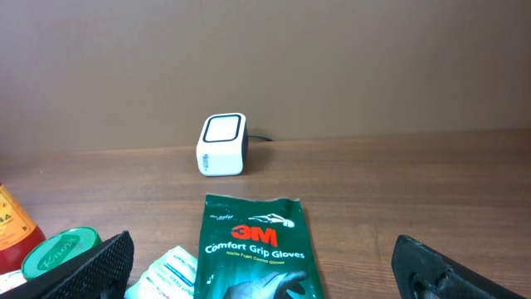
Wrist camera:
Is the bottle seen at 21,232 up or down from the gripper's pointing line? down
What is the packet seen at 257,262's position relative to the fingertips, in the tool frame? left 0.007 m, down 0.154 m and forward 0.134 m
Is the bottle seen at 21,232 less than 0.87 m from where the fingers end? yep
